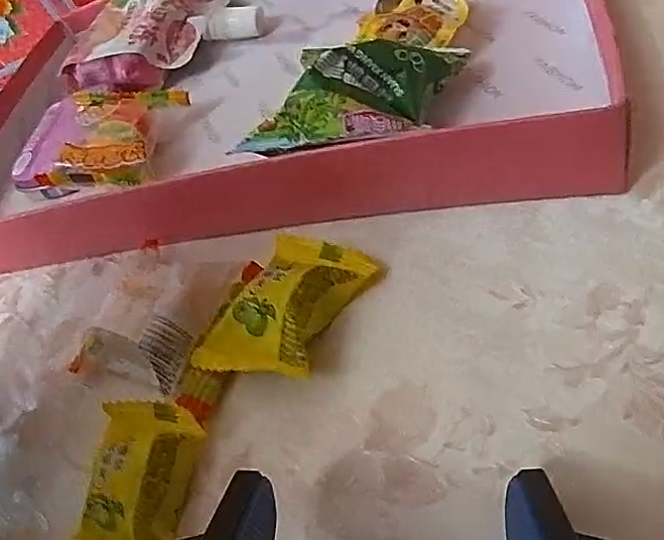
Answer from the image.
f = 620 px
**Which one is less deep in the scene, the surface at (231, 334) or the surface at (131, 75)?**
the surface at (231, 334)

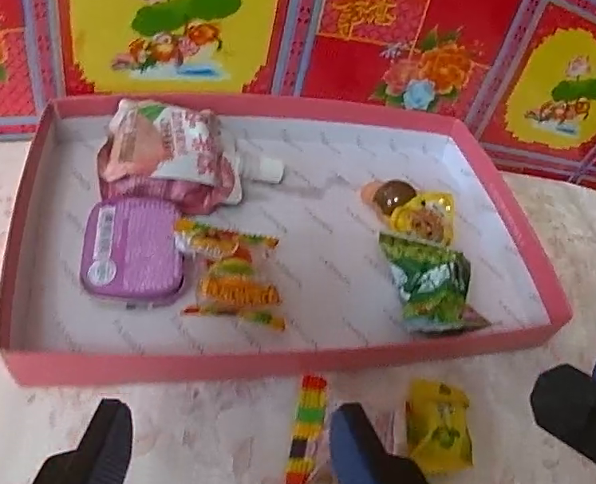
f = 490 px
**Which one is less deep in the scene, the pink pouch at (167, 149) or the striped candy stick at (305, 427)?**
the striped candy stick

